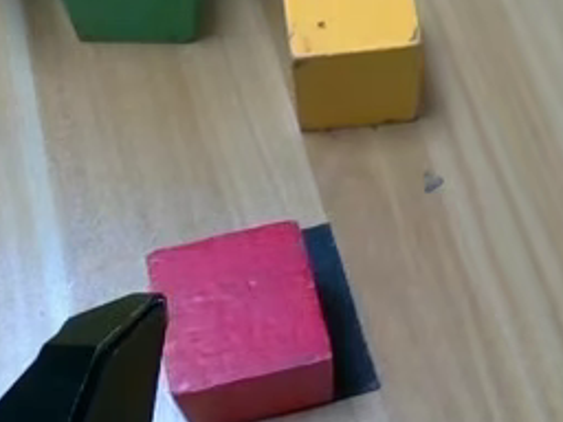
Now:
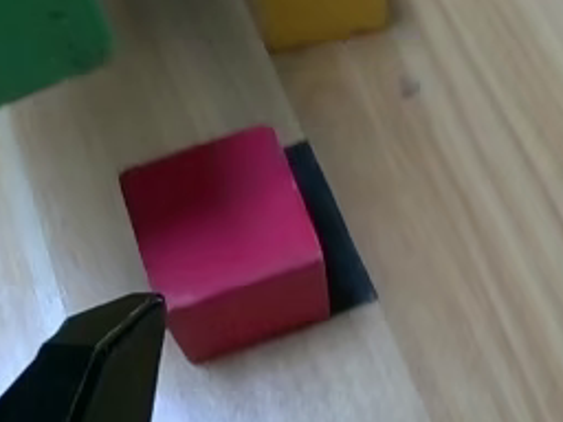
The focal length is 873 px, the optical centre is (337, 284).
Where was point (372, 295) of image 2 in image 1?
[375, 384]
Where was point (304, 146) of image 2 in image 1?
[325, 228]
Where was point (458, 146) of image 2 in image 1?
[472, 245]
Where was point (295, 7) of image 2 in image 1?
[331, 96]
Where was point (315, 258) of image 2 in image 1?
[324, 355]
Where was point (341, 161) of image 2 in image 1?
[359, 248]
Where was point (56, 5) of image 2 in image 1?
moved
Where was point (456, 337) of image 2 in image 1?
out of view
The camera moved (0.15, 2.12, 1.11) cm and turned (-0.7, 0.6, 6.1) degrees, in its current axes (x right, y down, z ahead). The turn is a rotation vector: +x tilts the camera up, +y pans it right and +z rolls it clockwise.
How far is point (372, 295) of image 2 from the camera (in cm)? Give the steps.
In image 1: (375, 384)
Lens distortion: small
With the camera's turn undone = (375, 384) rotated by (0.7, -0.6, -6.1) degrees = (376, 369)
Parallax in y = 369 − 295 = 74 px
Pixels from centre = 369 − 284 = 85 px
Depth = (focal length × move down − pixels from centre × move ahead) / parallax = (873 × 2.12 − 85 × 1.11) / 74 = (1850.76 − 94.35) / 74 = 1756.41 / 74 = 23.7 cm
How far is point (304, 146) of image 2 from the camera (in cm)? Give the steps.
In image 1: (325, 228)
Lens distortion: small
With the camera's turn undone = (325, 228) rotated by (0.7, -0.6, -6.1) degrees = (309, 219)
Parallax in y = 219 − 146 = 73 px
Pixels from centre = 219 − 284 = -65 px
Depth = (focal length × move down − pixels from centre × move ahead) / parallax = (873 × 2.12 − (-65) × 1.11) / 73 = (1850.76 − (-72.15)) / 73 = 1922.91 / 73 = 26.3 cm
